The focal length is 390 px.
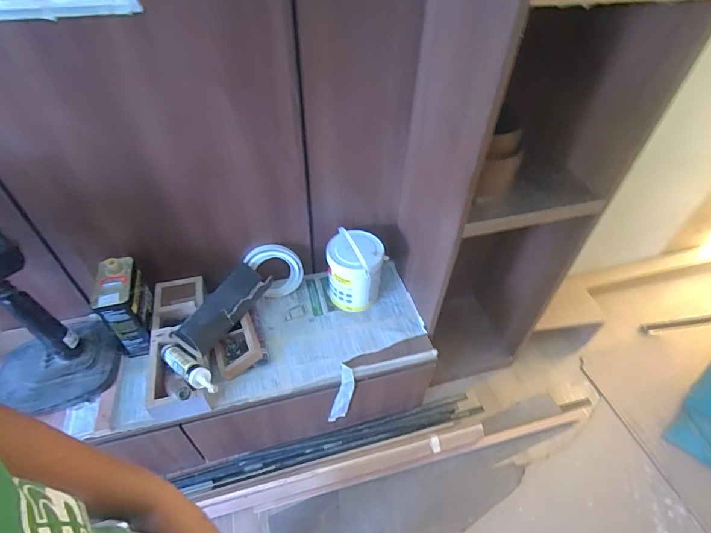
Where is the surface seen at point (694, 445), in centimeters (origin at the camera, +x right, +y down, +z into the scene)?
(111.4, 58.7, 129.4)

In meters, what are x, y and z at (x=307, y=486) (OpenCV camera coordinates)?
(-0.149, 0.683, 1.225)

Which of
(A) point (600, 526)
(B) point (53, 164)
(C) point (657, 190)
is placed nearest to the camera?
(B) point (53, 164)

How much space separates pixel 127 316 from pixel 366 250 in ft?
2.210

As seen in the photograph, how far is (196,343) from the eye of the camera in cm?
105.0

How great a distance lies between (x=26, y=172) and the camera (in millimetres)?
1013

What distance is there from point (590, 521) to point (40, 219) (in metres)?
1.812

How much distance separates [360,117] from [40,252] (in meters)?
0.969

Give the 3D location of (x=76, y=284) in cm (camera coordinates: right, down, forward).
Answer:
(-83.1, 5.3, 117.5)

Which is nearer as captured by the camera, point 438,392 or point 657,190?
point 438,392

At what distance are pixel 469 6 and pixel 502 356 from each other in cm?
116.5

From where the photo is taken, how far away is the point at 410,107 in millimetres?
1071

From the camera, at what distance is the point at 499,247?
1.475 metres

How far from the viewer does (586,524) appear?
1.196m

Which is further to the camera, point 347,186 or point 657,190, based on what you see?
point 657,190

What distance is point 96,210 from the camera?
116.7 centimetres

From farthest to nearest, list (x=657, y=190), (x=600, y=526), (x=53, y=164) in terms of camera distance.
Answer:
(x=657, y=190), (x=600, y=526), (x=53, y=164)

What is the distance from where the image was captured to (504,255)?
1.470 m

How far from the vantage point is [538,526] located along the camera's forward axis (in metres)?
1.200

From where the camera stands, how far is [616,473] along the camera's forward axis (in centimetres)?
129.4

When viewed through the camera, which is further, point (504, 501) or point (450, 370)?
point (450, 370)

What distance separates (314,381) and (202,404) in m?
0.301

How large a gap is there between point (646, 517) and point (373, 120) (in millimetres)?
1452
